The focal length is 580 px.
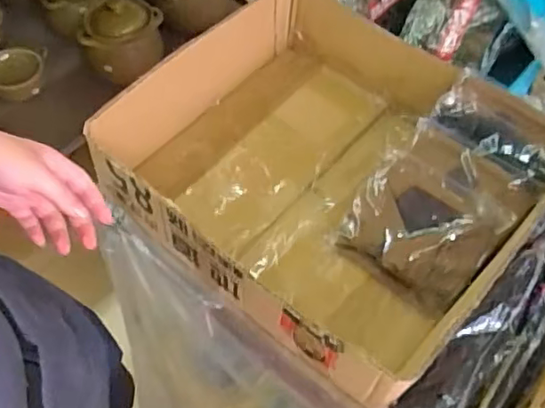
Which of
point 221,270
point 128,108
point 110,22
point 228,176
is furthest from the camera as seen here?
point 110,22

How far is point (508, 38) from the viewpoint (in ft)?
3.05

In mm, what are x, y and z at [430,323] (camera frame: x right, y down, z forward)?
(197, 149, 733)

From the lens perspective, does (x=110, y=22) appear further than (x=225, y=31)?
Yes

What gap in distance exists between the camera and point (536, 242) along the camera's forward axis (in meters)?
0.69

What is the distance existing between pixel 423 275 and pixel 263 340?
21.4 cm

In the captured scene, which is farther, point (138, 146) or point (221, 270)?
point (138, 146)

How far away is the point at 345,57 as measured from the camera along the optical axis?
0.93 meters

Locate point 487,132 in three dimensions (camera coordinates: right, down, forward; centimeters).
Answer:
(28.6, -9.6, 78.3)

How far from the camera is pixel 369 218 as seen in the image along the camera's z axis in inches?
29.96

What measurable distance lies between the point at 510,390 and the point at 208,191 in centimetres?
45.5

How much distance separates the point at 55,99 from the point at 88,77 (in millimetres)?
124

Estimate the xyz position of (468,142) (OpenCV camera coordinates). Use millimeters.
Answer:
(259, -82, 781)

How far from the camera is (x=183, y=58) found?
791 mm

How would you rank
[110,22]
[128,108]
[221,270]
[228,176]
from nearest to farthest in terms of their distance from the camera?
1. [221,270]
2. [128,108]
3. [228,176]
4. [110,22]

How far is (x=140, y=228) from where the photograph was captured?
2.505 ft

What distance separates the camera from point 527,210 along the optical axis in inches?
28.95

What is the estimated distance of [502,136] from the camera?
0.77 meters

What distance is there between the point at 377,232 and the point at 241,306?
20.2cm

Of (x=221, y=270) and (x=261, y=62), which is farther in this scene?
(x=261, y=62)

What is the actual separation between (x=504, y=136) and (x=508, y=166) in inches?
1.71

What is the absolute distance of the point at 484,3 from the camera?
0.89m

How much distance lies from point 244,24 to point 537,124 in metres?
0.42
